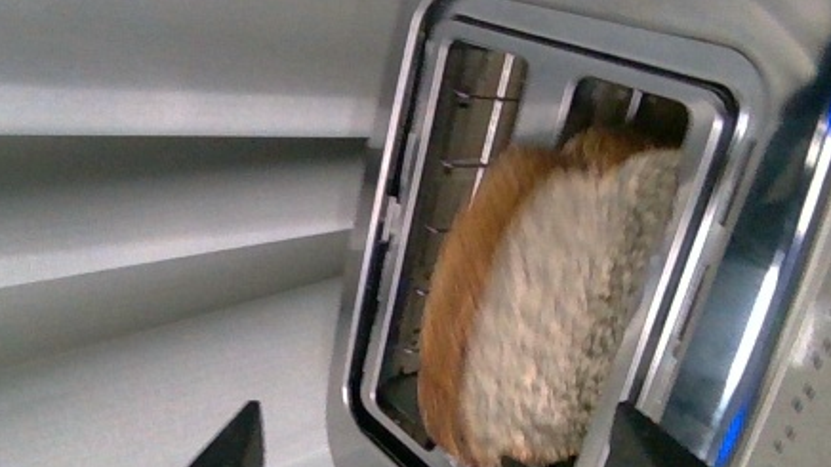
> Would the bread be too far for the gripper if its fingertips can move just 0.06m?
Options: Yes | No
Yes
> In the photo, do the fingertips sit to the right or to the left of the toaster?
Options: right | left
left
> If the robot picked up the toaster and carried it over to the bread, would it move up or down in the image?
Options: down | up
down
